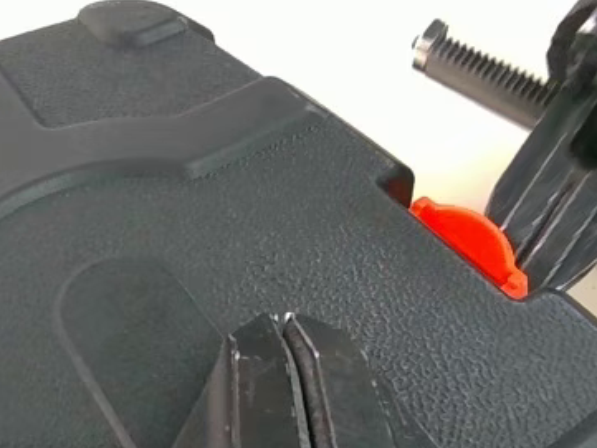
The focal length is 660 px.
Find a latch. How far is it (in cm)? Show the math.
Pixel: (465, 233)
Opposite edges: (427, 197), (527, 281)
Apparent size = √((527 - 427)² + (281 - 197)²) = 131 px
Real size ≈ 2.5 cm
Depth = focal length × real size / apparent size = 660 × 2.5 / 131 = 12.6 cm
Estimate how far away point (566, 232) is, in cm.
13.9
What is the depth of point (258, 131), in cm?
14.5
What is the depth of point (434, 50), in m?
0.18
